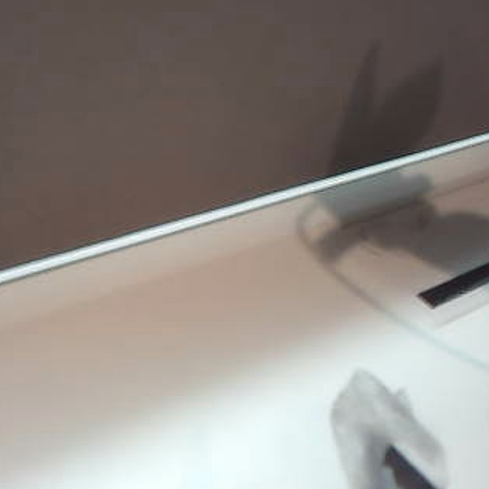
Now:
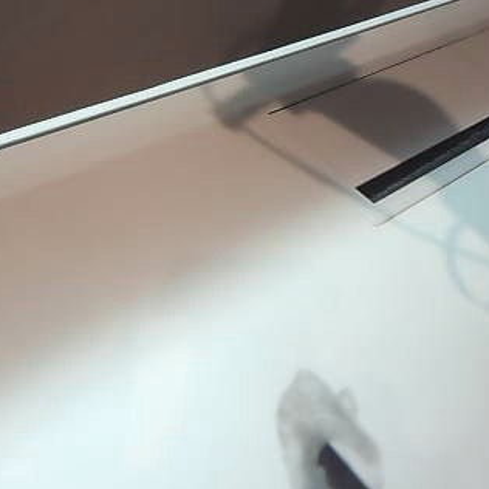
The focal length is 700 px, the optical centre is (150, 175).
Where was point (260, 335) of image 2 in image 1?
[328, 411]
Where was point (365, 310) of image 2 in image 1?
[422, 398]
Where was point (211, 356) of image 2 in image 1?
[285, 425]
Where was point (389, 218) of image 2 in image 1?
[447, 322]
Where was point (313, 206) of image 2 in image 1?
[379, 308]
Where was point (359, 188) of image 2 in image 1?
[421, 295]
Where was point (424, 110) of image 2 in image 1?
[487, 228]
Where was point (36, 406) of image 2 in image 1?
[144, 450]
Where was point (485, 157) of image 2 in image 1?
out of view
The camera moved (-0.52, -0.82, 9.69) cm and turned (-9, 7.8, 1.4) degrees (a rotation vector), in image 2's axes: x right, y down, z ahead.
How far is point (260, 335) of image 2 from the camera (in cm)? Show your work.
In image 1: (328, 411)
Lens distortion: small
With the camera's turn undone = (328, 411) rotated by (9, -7.8, -1.4) degrees = (228, 287)
Parallax in y = 287 − 335 = -48 px
Pixels from centre = 287 − 175 = 112 px
Depth = (focal length × move down − pixels from centre × move ahead) / parallax = (700 × (-0.82) − 112 × 9.69) / (-48) = (-574 − 1085.28) / (-48) = -1659.28 / (-48) = 34.6 cm
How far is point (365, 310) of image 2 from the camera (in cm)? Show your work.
In image 1: (422, 398)
Lens distortion: small
With the camera's turn undone = (422, 398) rotated by (9, -7.8, -1.4) degrees = (313, 270)
Parallax in x = 313 − 365 = -52 px
Pixels from centre = 313 − 150 = 163 px
Depth = (focal length × move right − pixels from centre × move ahead) / parallax = (700 × (-0.52) − 163 × 9.69) / (-52) = (-364 − 1579.47) / (-52) = -1943.47 / (-52) = 37.4 cm
